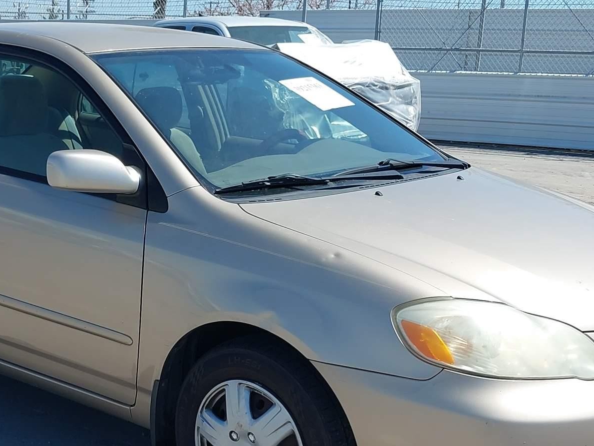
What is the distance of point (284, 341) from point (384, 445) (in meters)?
0.46

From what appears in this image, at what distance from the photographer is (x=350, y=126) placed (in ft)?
15.0

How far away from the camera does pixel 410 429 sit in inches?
121

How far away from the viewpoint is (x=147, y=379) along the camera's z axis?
144 inches

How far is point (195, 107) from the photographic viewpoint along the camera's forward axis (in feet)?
13.4

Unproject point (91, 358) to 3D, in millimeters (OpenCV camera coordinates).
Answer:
(-768, 504, 3807)

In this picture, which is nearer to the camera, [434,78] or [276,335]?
[276,335]

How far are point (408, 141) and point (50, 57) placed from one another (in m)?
1.60

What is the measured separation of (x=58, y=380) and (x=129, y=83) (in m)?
1.19

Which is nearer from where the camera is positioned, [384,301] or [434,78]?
[384,301]

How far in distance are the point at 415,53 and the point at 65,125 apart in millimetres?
16652

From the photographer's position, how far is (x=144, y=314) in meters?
3.61

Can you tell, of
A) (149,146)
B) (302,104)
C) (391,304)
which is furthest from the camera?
(302,104)

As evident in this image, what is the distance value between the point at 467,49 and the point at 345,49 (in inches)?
259

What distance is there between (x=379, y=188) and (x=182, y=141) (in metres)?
0.76

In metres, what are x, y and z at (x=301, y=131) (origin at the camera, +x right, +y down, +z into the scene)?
(0.01, -0.37, 4.28)

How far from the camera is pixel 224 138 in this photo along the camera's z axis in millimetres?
4027

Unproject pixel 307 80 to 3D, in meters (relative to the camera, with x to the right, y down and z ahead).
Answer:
(0.04, -0.63, 4.72)

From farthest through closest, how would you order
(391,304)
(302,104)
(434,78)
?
1. (434,78)
2. (302,104)
3. (391,304)

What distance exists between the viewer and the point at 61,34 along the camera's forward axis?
434 centimetres

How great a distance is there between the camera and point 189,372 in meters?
3.54

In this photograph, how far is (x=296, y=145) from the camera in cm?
418
